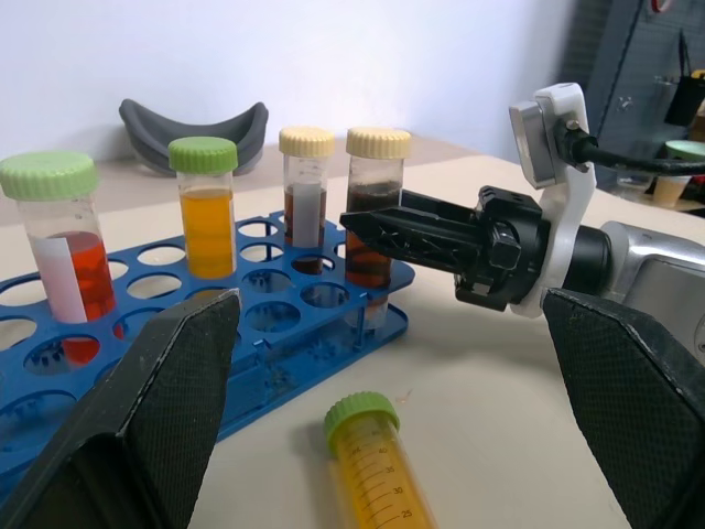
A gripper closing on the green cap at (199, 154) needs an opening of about 3.3 centimetres.
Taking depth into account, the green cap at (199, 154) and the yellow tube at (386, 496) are 18.0 centimetres apart.
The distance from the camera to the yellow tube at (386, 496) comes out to 16.7 centimetres.
